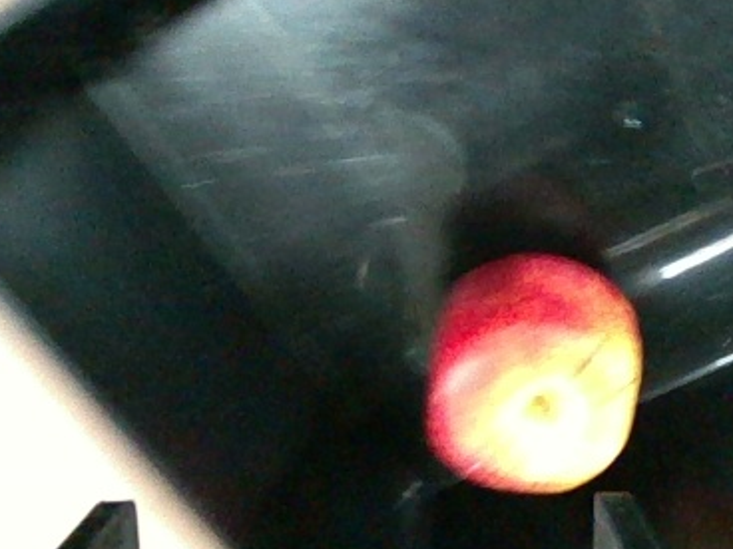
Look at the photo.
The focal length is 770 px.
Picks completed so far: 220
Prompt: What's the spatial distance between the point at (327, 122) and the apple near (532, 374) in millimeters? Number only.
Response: 108

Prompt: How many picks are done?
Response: 220 picks have been completed so far.

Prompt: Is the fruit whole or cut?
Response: Whole

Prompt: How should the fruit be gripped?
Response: Close the jaws gently around its sides so the skin doesn't bruise.

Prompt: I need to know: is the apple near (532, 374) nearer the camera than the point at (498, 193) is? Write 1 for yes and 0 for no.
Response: 1

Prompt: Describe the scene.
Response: A red and yellow apple rests on a dark, shiny surface with light reflecting off it. A pale area shows at the lower left, and dark gripper tips are visible at the bottom corners. The picture is somewhat blurry.

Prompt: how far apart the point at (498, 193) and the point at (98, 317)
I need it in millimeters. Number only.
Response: 136

